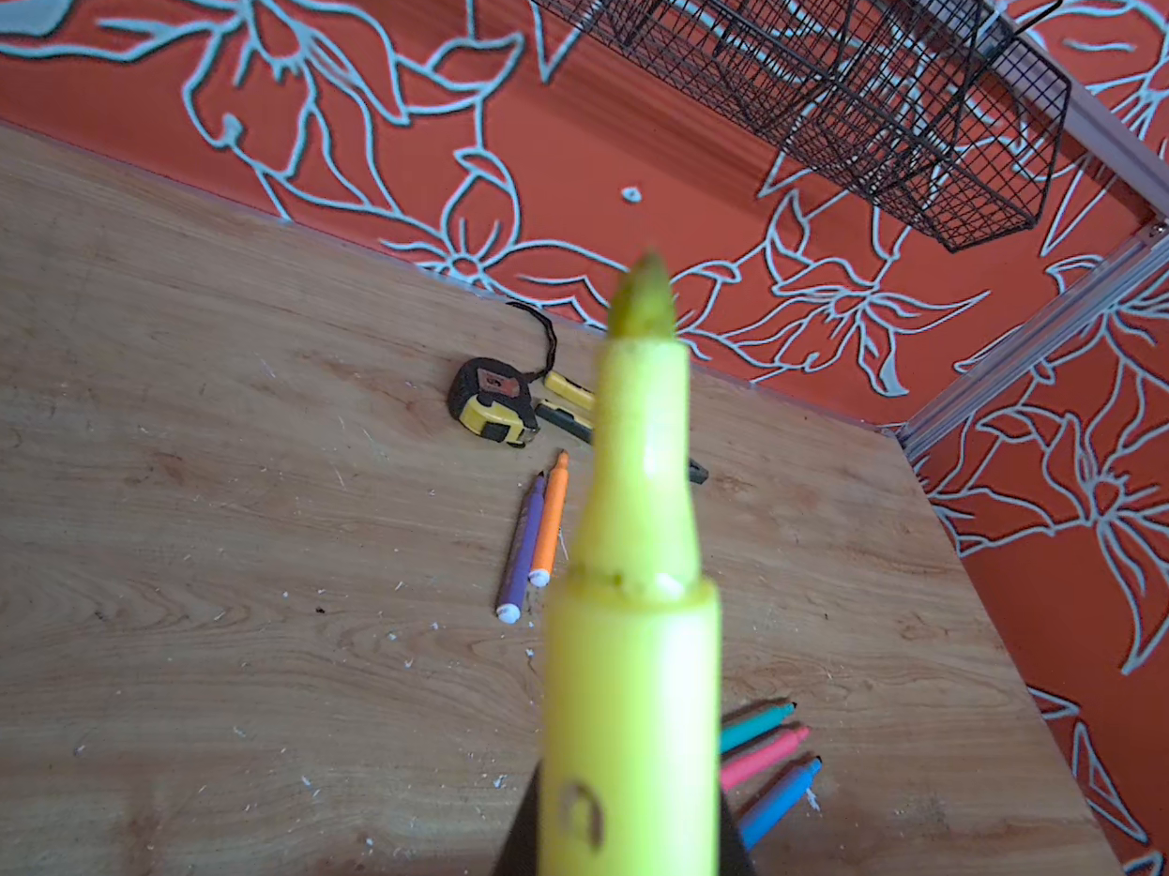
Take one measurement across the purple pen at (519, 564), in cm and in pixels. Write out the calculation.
Actual size ≈ 11.7 cm
Edges: (505, 623), (542, 473)
Size in the image = √((542 − 505)² + (623 − 473)²) = 154 px
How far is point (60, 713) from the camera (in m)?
0.282
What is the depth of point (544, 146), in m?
0.556
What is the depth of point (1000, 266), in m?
0.741
